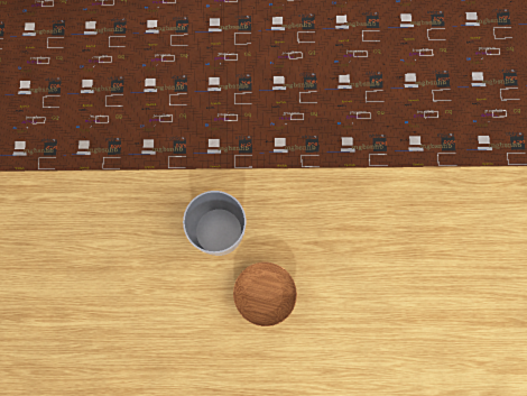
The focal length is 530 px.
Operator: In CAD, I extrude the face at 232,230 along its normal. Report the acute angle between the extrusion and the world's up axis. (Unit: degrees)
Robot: 0
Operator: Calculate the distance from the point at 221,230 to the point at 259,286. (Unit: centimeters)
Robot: 10.2
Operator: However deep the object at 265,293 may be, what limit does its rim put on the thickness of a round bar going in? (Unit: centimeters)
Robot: 9.0
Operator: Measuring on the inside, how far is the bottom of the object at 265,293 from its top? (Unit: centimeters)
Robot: 2.6
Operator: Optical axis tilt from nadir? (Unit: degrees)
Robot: 11
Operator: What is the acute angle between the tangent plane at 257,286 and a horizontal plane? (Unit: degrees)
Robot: 1
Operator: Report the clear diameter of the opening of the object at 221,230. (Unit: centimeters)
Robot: 8.1
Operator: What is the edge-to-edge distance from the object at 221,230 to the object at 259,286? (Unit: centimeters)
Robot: 3.2
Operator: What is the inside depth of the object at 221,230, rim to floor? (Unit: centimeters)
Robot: 10.3
